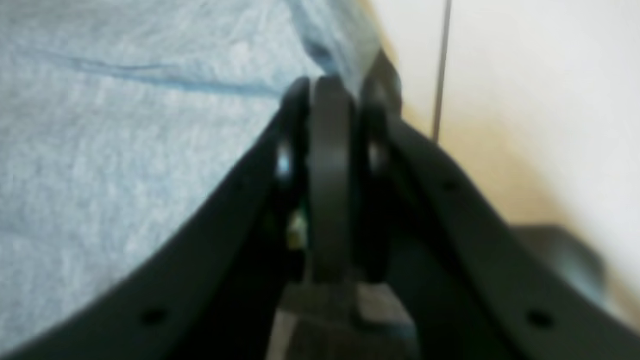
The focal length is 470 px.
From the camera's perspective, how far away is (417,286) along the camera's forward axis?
85 mm

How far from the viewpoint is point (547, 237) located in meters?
0.114

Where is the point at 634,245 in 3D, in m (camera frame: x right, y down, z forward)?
(0.073, 0.015, 0.107)

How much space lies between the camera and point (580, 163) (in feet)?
0.364

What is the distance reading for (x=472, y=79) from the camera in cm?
12.0

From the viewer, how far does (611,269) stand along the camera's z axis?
0.109m

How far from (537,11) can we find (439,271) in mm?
79

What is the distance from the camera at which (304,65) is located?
0.418ft

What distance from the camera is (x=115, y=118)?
0.147m

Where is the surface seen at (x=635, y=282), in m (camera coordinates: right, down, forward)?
(0.073, 0.024, 0.107)

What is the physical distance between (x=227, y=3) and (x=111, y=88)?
46 mm

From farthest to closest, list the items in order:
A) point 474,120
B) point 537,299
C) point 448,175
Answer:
point 474,120, point 448,175, point 537,299

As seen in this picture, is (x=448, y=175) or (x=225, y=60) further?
(x=225, y=60)

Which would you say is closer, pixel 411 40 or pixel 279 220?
pixel 279 220

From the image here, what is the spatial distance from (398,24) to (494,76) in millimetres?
30

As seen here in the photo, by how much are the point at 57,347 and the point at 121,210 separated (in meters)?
0.096

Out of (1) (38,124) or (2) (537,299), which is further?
(1) (38,124)

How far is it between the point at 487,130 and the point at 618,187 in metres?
0.033

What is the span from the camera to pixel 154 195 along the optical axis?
0.142 metres

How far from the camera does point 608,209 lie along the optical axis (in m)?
0.109

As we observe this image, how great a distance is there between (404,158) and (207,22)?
81 mm

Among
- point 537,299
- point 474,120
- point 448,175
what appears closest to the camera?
point 537,299

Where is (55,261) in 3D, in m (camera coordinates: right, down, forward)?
(-0.081, 0.025, 0.152)
